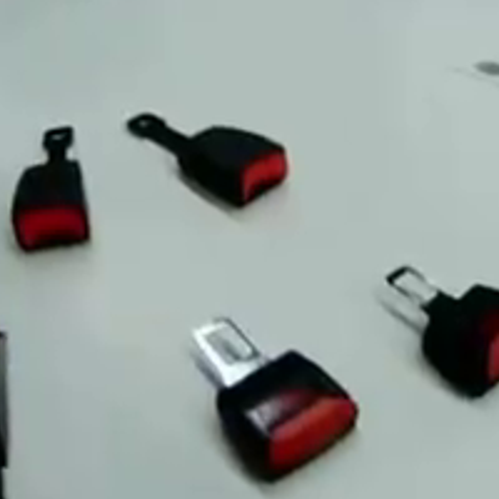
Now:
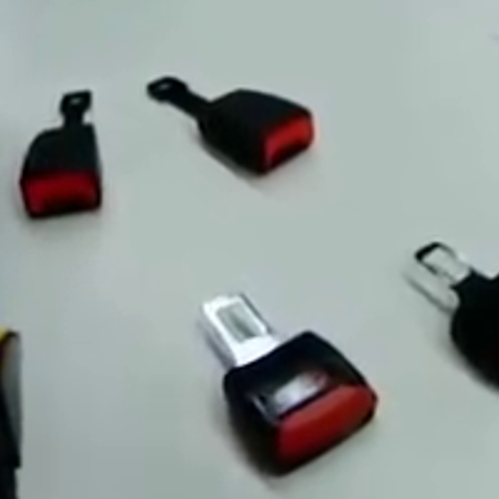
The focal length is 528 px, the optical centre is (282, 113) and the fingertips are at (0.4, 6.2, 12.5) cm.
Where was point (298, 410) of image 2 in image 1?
[287, 421]
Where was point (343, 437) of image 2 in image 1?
[328, 446]
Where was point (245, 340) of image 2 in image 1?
[234, 362]
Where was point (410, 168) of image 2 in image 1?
[379, 197]
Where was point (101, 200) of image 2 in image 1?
[89, 234]
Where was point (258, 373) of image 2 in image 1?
[247, 390]
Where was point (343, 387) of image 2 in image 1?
[326, 400]
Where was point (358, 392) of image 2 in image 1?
[340, 404]
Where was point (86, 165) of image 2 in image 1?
[73, 200]
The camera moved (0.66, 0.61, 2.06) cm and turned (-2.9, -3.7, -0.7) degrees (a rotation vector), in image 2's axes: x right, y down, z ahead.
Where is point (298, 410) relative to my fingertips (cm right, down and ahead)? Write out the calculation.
In image 1: (287, 421)
Lens distortion: too large to triangulate
Estimated depth ≈ 17.6 cm
Right of the camera ≈ 0.6 cm
Down from the camera ≈ 11.2 cm
From the fingertips = (right, down, depth) - fingertips = (0.6, 11.2, 17.6) - (0.4, 6.2, 12.5) = (0.2, 5.0, 5.1) cm
Between the fingers? no
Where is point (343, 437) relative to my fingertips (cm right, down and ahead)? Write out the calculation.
In image 1: (328, 446)
Lens distortion: too large to triangulate
Estimated depth ≈ 18.5 cm
Right of the camera ≈ 2.5 cm
Down from the camera ≈ 13.3 cm
From the fingertips = (right, down, depth) - fingertips = (2.5, 13.3, 18.5) - (0.4, 6.2, 12.5) = (2.1, 7.1, 6.0) cm
Between the fingers? no
